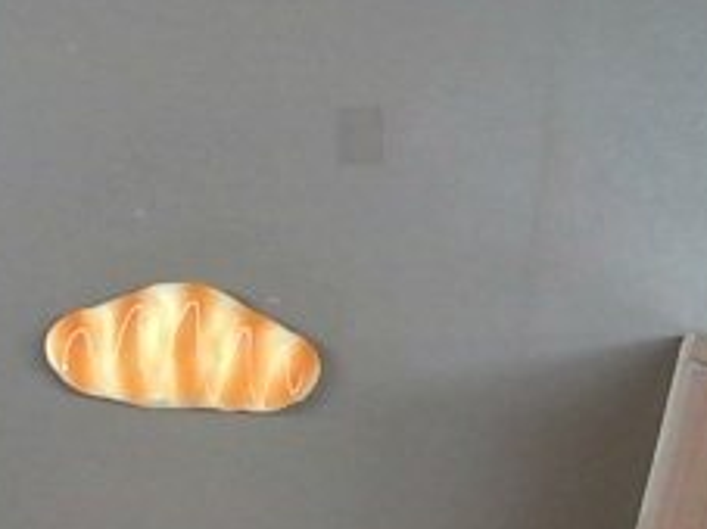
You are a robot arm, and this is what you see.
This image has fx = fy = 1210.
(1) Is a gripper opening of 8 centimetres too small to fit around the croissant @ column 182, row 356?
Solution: No.
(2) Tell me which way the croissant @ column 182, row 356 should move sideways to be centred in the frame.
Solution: Right.
